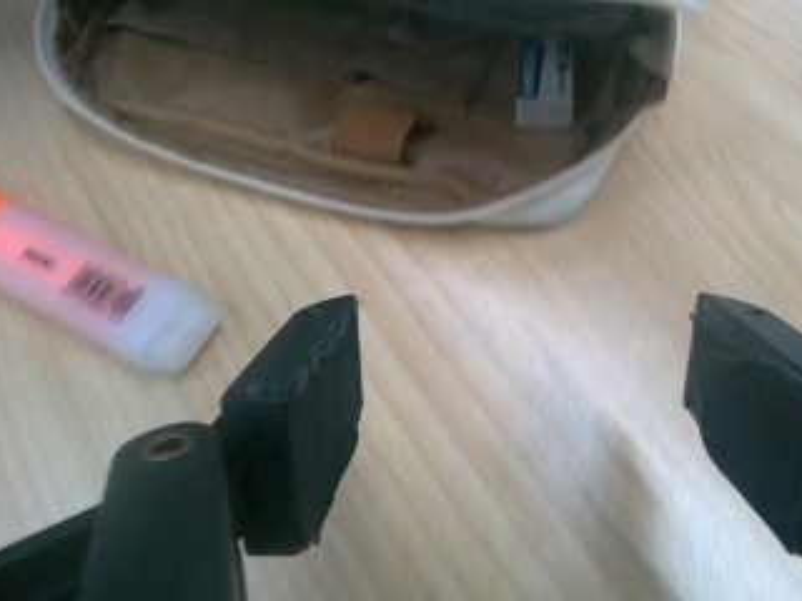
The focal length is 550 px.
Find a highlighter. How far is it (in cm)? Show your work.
Position in the image: (136, 311)
Edge pixels: (50, 317), (87, 238)
Size in pixels = √((87 - 50)² + (317 - 238)²) = 87 px
True size ≈ 2.5 cm
Depth = focal length × true size / size in pixels = 550 × 2.5 / 87 = 15.8 cm
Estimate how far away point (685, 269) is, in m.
0.159
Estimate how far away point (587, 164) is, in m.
0.156
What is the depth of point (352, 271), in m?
0.165
